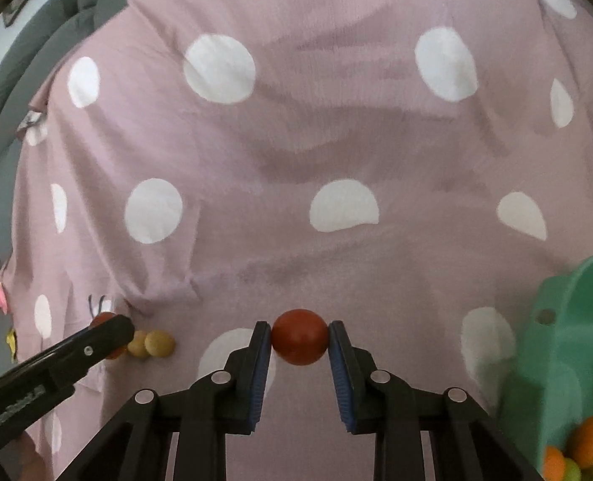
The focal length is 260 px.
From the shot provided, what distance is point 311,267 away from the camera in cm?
20.8

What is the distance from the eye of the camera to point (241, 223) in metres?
0.245

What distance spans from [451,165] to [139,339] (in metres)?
0.347

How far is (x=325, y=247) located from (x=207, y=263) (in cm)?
10.4

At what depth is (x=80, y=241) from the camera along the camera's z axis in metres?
0.234

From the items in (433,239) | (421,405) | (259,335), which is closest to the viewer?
(421,405)

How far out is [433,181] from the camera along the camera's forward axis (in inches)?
9.13

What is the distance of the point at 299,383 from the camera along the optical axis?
0.164 m

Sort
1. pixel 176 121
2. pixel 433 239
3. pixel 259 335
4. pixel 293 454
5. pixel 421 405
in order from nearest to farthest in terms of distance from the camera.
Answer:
pixel 421 405
pixel 259 335
pixel 293 454
pixel 433 239
pixel 176 121

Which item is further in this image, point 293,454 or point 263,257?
point 263,257

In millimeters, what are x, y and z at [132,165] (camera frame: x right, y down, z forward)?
(-178, -86, 234)

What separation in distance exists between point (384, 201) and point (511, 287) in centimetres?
14.6

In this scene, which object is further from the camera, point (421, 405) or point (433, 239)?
point (433, 239)

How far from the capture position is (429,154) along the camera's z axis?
8.60 inches

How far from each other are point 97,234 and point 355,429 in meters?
0.282

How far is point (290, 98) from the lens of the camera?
0.196m

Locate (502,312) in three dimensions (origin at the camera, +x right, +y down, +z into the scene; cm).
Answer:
(14.6, 4.8, 13.6)

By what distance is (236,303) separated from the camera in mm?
220

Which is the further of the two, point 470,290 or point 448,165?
point 448,165

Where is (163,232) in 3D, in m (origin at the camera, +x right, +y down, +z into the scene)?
(-0.135, -0.010, 0.239)

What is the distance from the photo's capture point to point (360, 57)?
0.554 ft

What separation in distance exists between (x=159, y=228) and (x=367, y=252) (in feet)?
0.662

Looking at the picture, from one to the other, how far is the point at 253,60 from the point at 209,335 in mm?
239
